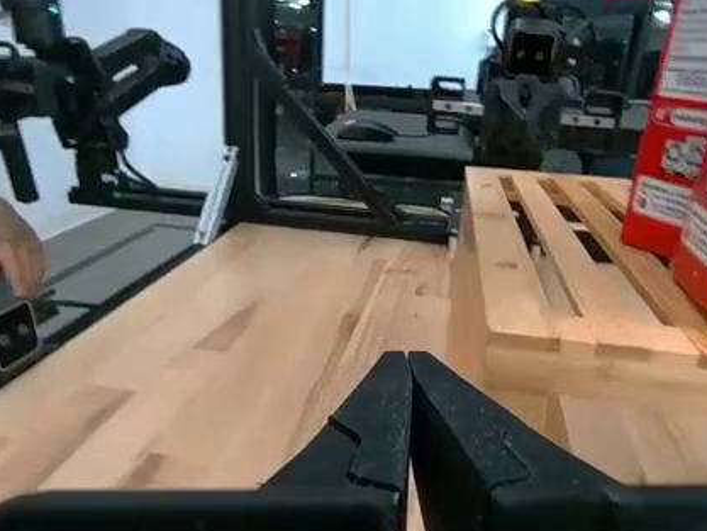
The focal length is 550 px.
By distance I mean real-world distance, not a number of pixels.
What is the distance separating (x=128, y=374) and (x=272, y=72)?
48.0 cm

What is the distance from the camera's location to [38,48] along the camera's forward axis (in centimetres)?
70.9

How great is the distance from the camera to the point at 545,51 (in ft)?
1.749

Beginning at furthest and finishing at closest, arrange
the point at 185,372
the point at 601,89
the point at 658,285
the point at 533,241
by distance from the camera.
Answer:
1. the point at 601,89
2. the point at 185,372
3. the point at 533,241
4. the point at 658,285

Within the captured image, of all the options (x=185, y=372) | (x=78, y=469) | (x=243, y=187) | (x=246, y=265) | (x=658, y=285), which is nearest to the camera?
(x=658, y=285)

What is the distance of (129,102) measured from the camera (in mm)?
851

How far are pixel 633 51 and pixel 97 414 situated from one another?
5.004ft

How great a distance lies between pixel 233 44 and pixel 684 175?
657 millimetres

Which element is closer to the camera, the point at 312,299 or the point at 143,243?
the point at 312,299

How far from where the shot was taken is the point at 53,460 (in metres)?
0.332

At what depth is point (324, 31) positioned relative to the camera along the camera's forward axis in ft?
10.402

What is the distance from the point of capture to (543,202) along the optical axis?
29.9 centimetres

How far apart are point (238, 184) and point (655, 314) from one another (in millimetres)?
695

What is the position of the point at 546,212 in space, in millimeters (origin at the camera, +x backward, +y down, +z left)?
(-279, -26, -98)

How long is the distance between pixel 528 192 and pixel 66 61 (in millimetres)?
680

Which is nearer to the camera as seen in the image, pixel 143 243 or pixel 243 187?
pixel 143 243

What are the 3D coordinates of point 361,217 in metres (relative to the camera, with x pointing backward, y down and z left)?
(-0.796, -0.068, -0.012)

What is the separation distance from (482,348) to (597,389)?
0.033 meters

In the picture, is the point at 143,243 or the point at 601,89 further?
the point at 143,243

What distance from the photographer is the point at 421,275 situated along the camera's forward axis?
2.129 feet

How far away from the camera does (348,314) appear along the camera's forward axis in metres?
0.543

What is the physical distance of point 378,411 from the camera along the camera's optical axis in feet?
0.253

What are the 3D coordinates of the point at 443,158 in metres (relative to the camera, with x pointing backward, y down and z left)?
(-1.062, -0.204, -0.172)
